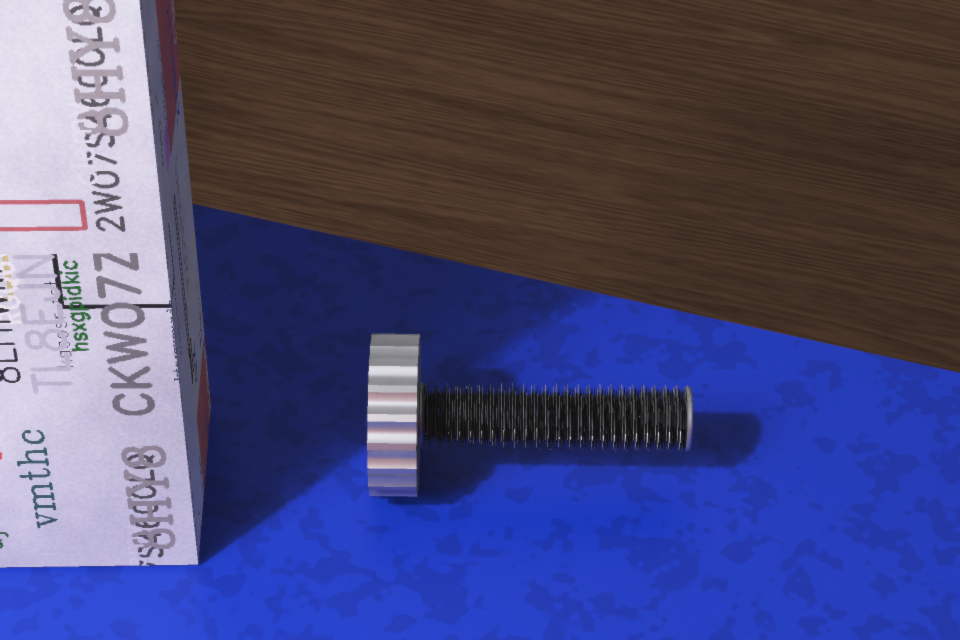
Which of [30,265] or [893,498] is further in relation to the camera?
[893,498]

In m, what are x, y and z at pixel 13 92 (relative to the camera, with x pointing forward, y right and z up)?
(0.462, -0.090, 0.044)

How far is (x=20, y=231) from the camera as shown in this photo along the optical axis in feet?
1.59

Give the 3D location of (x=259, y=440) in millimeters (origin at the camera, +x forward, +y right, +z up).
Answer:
(585, -54, -29)

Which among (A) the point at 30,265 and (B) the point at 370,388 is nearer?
(A) the point at 30,265

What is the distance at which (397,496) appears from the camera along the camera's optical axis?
561mm

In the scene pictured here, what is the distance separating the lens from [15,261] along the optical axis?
491mm

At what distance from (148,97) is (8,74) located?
27 mm

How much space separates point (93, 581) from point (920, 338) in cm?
135.4

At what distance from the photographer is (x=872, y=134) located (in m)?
2.02

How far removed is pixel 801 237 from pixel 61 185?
1485 millimetres

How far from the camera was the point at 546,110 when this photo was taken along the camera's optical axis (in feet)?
6.70

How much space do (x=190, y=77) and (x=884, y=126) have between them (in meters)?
0.59

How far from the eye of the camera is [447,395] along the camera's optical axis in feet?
1.84

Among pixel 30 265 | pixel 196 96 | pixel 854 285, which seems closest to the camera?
pixel 30 265

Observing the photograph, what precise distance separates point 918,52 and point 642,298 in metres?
0.42

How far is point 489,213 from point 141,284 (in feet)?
4.76

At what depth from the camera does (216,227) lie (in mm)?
644

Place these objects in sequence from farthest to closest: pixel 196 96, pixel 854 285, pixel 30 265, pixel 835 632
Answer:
pixel 196 96 > pixel 854 285 > pixel 835 632 > pixel 30 265

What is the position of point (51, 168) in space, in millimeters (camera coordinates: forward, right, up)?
(475, -85, 30)

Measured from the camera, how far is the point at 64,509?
1.773 feet

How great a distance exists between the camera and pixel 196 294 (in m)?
0.56

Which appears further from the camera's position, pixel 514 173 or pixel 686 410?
pixel 514 173
